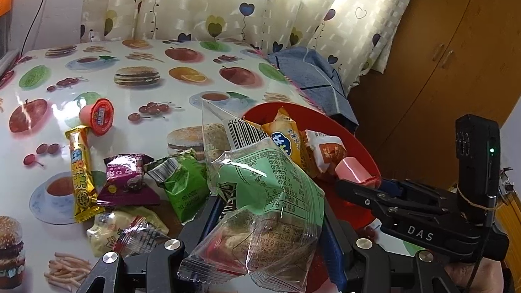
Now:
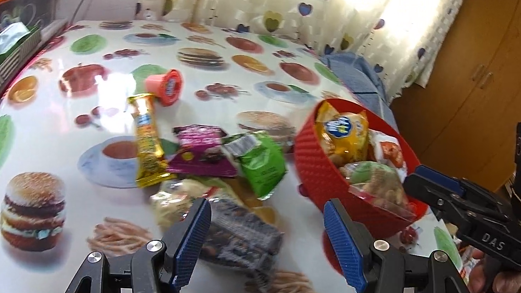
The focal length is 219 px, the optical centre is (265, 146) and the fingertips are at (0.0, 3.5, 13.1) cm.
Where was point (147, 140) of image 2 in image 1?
[79, 176]
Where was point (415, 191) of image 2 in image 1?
[347, 195]
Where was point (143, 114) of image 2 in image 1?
[75, 150]
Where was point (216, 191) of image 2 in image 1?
[139, 221]
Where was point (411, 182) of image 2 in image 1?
[341, 187]
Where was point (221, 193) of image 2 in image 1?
[144, 223]
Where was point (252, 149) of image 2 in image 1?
[173, 173]
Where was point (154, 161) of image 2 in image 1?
[85, 196]
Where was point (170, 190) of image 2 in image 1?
[101, 223]
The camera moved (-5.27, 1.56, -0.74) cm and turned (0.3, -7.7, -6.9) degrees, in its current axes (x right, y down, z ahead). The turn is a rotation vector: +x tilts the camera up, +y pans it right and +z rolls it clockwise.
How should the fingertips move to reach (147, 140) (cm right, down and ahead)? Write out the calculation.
In image 1: (79, 176)
Lens distortion: too large to triangulate
Depth ~ 19.0 cm
Right of the camera ~ -11.4 cm
Down from the camera ~ -0.6 cm
From the fingertips = (right, down, depth) - fingertips = (-11.4, -0.6, 19.0) - (0.0, 3.5, 13.1) = (-11.4, -4.1, 5.9) cm
Would the fingertips close on that exact spot? no
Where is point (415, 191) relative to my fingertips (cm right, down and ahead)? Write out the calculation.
In image 1: (347, 195)
Lens distortion: too large to triangulate
Depth ~ 14.9 cm
Right of the camera ~ 12.6 cm
Down from the camera ~ 3.8 cm
From the fingertips = (right, down, depth) - fingertips = (12.6, 3.8, 14.9) - (0.0, 3.5, 13.1) = (12.6, 0.3, 1.8) cm
Would the fingertips close on that exact spot? no
